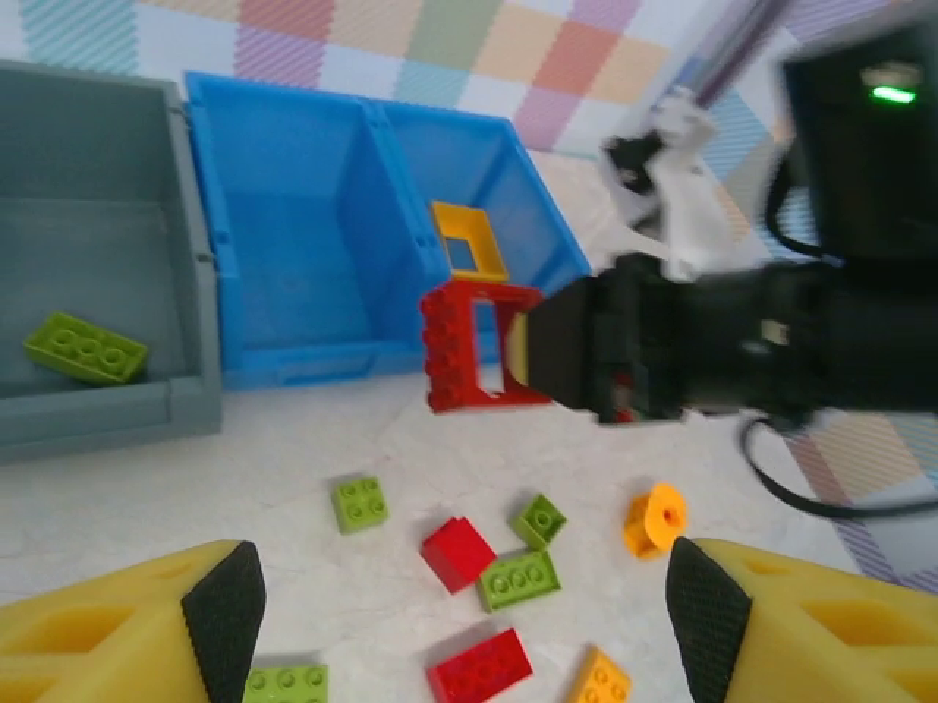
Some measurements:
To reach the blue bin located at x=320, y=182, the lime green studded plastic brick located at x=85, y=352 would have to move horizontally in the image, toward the right.
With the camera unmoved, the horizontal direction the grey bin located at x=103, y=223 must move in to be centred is right.
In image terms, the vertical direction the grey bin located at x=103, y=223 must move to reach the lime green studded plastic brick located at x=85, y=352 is down.
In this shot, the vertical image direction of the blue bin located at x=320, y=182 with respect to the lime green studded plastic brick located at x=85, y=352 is up.
